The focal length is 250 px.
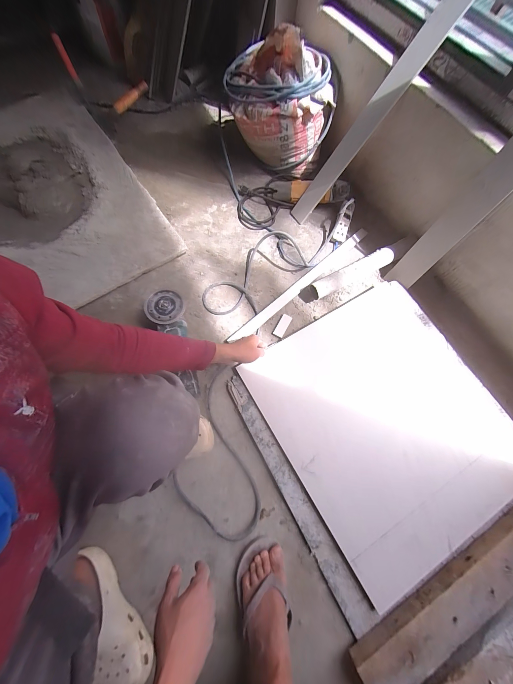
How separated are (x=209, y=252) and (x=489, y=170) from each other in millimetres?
688

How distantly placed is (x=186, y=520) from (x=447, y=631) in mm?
551

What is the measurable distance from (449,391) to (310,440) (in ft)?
1.258

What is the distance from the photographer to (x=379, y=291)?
725 millimetres

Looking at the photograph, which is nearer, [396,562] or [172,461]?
[172,461]

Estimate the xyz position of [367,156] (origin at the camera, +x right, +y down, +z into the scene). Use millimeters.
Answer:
(332, -554, 739)

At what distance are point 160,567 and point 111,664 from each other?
0.475ft

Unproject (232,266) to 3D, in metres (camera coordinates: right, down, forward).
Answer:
(-0.074, -0.235, 0.770)

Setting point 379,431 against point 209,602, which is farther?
point 379,431

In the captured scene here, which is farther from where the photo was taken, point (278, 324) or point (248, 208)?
point (248, 208)

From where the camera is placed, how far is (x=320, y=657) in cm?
50.2

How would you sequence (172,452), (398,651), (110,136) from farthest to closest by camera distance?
1. (110,136)
2. (398,651)
3. (172,452)

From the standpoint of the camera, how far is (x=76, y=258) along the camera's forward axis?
70.3cm

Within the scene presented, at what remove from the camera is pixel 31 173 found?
0.724m

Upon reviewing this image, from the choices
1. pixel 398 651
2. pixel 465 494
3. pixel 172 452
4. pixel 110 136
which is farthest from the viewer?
pixel 110 136

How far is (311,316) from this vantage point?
28.65 inches

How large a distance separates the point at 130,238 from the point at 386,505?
980 millimetres

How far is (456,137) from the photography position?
1.777 feet

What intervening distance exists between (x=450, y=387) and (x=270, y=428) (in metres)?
0.480

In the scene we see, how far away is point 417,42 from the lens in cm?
53.3

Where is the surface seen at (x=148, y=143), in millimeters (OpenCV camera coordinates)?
(-377, -695, 865)

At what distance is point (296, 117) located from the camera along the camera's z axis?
2.203 feet

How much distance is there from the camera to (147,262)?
72.8 centimetres
